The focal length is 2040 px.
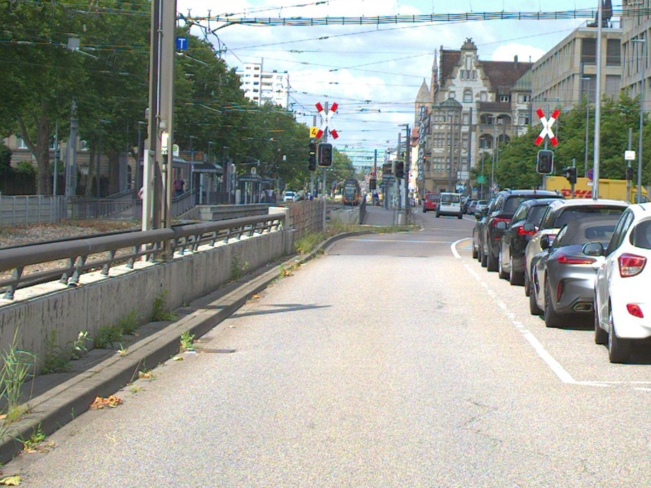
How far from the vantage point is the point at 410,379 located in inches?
679

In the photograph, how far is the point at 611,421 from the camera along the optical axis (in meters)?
14.1

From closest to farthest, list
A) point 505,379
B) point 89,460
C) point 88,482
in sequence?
1. point 88,482
2. point 89,460
3. point 505,379

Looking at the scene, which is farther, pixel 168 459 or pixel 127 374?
pixel 127 374

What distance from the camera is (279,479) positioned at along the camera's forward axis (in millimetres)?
11121

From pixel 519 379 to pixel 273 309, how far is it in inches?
410

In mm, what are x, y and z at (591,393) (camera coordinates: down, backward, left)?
(1172, -15988, -2085)

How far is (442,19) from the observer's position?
58.6 m

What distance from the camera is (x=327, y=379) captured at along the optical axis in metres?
17.2

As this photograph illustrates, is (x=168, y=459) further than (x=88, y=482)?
Yes

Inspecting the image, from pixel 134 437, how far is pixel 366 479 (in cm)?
234

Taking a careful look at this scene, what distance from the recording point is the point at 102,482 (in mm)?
11041

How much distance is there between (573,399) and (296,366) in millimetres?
3763

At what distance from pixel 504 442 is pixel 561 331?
10.5 meters

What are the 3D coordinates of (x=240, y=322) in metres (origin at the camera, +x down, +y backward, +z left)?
(0.95, -24.92, 1.03)

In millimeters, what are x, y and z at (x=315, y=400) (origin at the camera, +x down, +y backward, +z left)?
(1173, -15421, 75)

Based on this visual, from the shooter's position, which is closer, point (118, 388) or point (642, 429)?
point (642, 429)

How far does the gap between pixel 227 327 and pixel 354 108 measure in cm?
4573

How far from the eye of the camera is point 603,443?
42.2ft

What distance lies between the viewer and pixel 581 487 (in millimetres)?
10930

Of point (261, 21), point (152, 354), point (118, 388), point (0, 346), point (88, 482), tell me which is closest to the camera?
point (88, 482)

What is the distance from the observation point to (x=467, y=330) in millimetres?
23443

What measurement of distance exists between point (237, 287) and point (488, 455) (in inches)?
697
